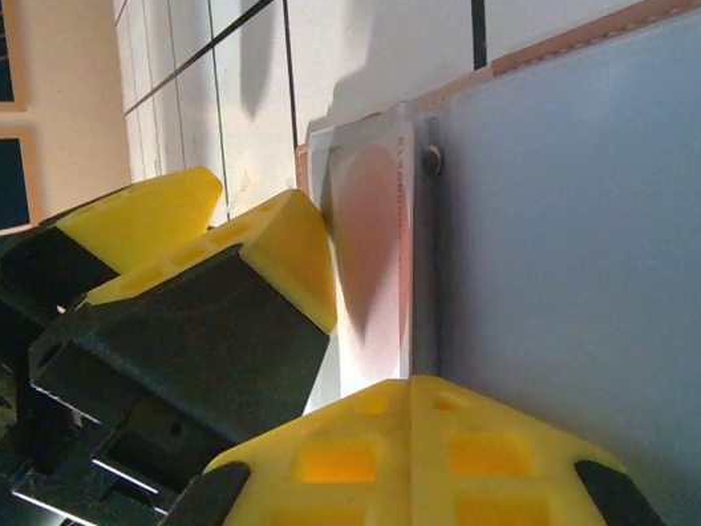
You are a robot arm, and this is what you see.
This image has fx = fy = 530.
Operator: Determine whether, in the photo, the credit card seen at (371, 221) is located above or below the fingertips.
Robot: Above.
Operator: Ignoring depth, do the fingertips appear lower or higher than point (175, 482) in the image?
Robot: Higher.
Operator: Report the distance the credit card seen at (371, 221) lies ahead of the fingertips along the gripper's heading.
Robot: 48 millimetres.
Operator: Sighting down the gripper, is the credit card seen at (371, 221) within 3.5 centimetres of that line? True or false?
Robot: True.
